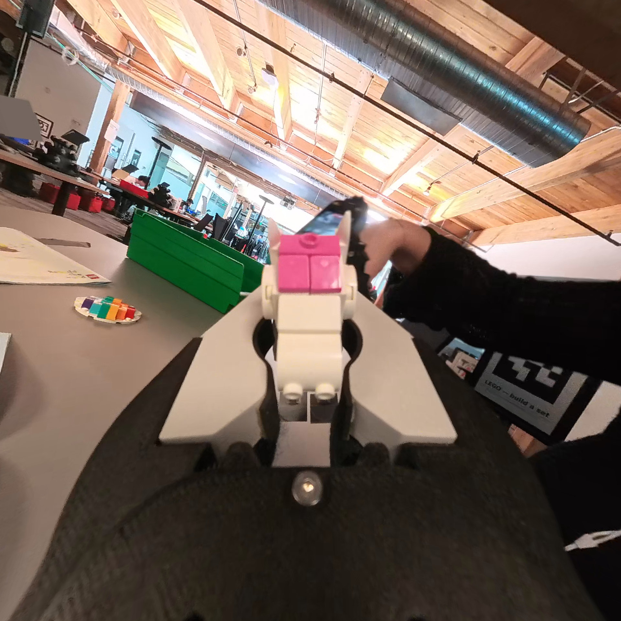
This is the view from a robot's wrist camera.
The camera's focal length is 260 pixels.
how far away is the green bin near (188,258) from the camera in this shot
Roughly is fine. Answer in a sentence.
The estimated depth of the green bin near (188,258) from the camera is 50 centimeters.
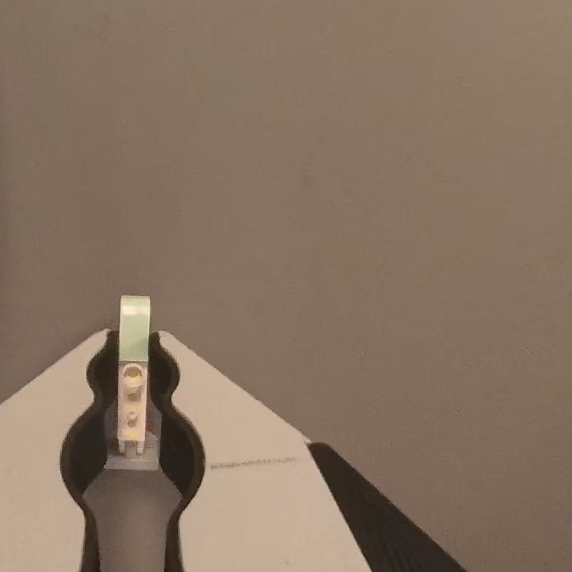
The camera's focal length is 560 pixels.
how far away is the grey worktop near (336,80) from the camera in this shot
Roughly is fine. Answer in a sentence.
The estimated depth of the grey worktop near (336,80) from the camera is 17 centimeters.
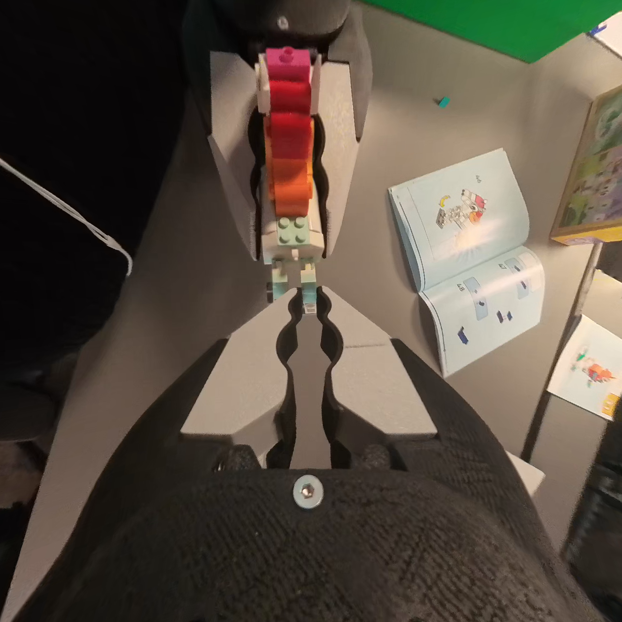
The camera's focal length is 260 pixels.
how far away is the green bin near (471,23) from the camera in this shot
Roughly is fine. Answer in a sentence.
The estimated depth of the green bin near (471,23) from the camera is 27 centimeters.
